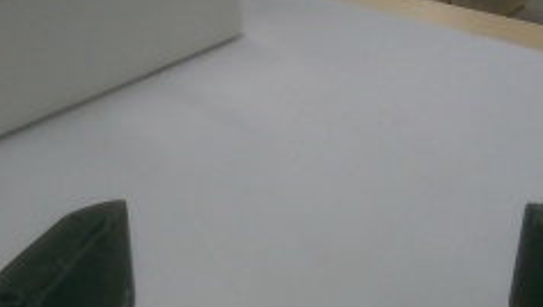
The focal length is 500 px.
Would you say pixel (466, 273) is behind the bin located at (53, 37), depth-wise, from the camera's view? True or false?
False
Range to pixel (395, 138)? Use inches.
I'd estimate 12.3 inches.
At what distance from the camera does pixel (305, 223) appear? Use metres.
Roughly 0.259 metres from the viewpoint.
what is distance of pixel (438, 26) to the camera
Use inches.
It's roughly 17.2 inches from the lens.
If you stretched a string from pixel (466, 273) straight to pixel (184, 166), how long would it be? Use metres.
Roughly 0.175 metres in a straight line.
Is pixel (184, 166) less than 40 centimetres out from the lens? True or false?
True
